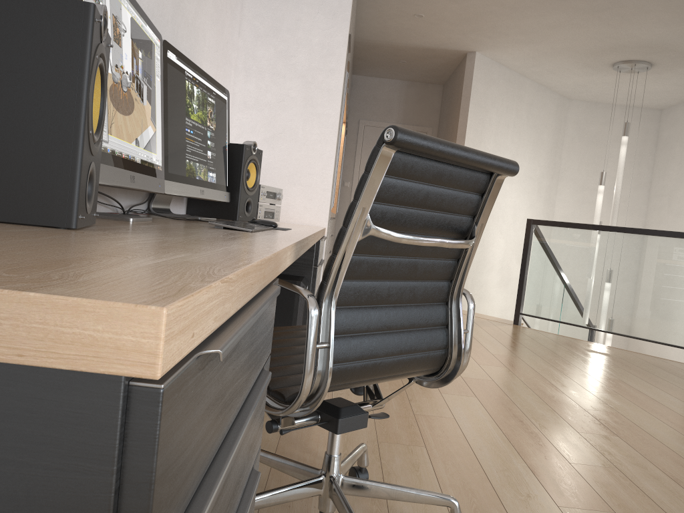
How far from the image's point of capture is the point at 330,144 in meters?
3.31

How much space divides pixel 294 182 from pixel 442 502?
2169 millimetres

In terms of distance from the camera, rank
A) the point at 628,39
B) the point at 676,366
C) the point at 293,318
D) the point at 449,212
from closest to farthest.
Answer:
the point at 449,212, the point at 293,318, the point at 676,366, the point at 628,39

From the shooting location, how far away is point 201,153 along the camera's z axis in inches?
83.6

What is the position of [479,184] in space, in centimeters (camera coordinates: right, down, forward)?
(32, -17, 139)

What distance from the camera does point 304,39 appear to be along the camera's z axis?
3272 millimetres

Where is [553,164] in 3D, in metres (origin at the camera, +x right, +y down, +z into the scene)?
(2.75, -1.20, 7.71)

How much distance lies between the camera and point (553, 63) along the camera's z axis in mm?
6298

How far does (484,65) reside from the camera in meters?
6.34

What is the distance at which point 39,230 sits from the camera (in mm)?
786

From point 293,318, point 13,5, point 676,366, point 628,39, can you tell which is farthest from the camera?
point 628,39

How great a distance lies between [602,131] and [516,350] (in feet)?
15.6

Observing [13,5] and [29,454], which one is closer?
[29,454]

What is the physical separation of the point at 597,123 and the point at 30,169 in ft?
26.6

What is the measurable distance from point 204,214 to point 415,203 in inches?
59.0

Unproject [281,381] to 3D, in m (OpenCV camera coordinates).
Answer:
(-0.13, 0.28, 1.31)

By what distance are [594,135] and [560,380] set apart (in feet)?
17.4

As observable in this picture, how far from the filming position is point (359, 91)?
25.6 ft

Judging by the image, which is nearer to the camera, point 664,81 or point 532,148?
point 664,81

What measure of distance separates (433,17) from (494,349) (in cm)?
302

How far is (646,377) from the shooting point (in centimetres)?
389

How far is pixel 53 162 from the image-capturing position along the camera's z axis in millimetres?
852

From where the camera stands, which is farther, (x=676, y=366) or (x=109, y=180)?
(x=676, y=366)
